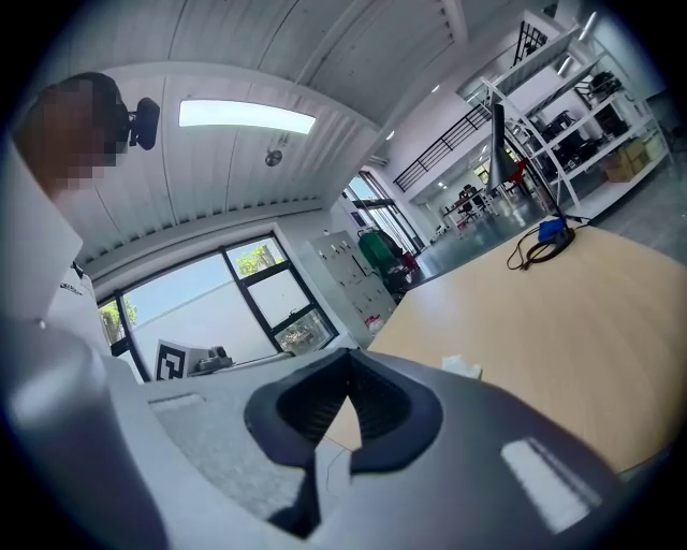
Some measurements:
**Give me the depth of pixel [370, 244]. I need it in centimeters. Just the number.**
326

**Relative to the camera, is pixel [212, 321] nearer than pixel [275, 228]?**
Yes.

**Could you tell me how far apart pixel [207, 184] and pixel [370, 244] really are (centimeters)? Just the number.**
283

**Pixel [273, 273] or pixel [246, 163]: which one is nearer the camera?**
pixel [246, 163]

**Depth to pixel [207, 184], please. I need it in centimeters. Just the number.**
137

